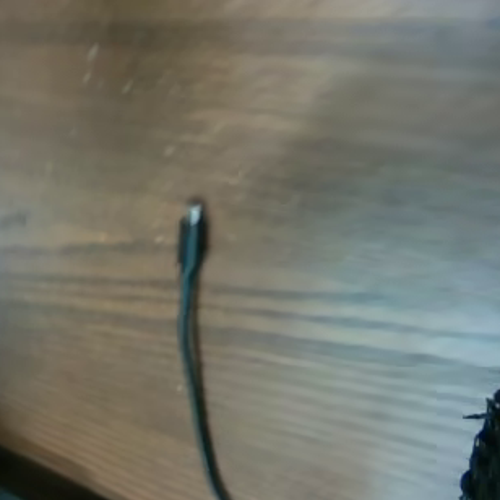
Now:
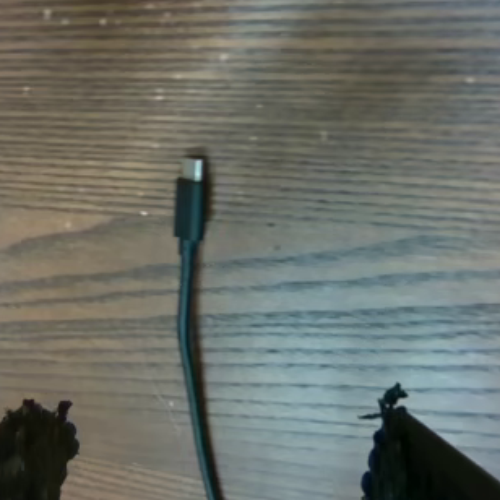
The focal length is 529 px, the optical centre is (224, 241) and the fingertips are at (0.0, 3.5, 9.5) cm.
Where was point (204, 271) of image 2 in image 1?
[202, 291]
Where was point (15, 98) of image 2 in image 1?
[62, 139]
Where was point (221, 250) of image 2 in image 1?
[216, 277]
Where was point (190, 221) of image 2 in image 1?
[187, 254]
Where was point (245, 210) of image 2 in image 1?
[237, 249]
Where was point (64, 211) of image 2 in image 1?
[99, 228]
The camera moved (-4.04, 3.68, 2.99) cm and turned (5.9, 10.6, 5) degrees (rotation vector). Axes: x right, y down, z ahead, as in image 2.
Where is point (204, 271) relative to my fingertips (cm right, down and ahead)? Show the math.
Match in image 1: (202, 291)
Lens distortion: small
Without the rotation = (202, 291) rotated by (-5.9, -10.6, -5) degrees = (108, 355)
Disparity in x = 108 - 204 = -96 px
Pixels from centre = 108 - 224 = -116 px
Depth = (focal length × move right - pixels from centre × move ahead) / disparity = (529 × (-4.04) - (-116) × 2.99) / (-96) = (-2137.16 - (-346.84)) / (-96) = -1790.32 / (-96) = 18.6 cm
Right of the camera = (x - centre x) × depth / focal length = (204 - 224) × 18.6 / 529 = -0.7 cm
Down from the camera = (y - centre y) × depth / focal length = (271 - 241) × 18.6 / 529 = 1.1 cm
Offset = (right, down, depth) - fingertips = (-0.7, 1.1, 18.6) - (0.0, 3.5, 9.5) = (-0.7, -2.4, 9.1) cm
If I closed now, would that point be between the fingertips? no
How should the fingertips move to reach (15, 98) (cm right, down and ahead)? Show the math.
Match in image 1: (62, 139)
Lens distortion: small
Without the rotation = (62, 139) rotated by (-5.9, -10.6, -5) degrees = (-56, 209)
Disparity in y = 209 - 98 = 111 px
Pixels from centre = 209 - 241 = -32 px
Depth = (focal length × move down - pixels from centre × move ahead) / disparity = (529 × 3.68 - (-32) × 2.99) / 111 = (1946.72 - (-95.68)) / 111 = 2042.4 / 111 = 18.4 cm
Right of the camera = (x - centre x) × depth / focal length = (15 - 224) × 18.4 / 529 = -7.3 cm
Down from the camera = (y - centre y) × depth / focal length = (98 - 241) × 18.4 / 529 = -5.0 cm
Offset = (right, down, depth) - fingertips = (-7.3, -5.0, 18.4) - (0.0, 3.5, 9.5) = (-7.3, -8.5, 8.9) cm
If I closed now, would that point be between the fingertips? no
